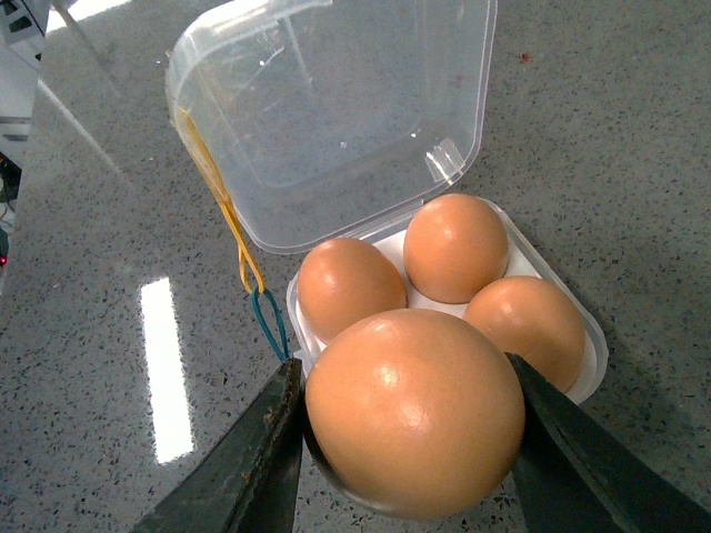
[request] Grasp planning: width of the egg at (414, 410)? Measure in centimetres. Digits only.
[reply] 4
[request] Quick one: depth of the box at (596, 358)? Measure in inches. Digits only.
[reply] 6
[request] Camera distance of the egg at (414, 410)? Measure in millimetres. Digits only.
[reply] 75
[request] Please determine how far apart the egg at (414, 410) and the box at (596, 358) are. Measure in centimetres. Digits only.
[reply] 10
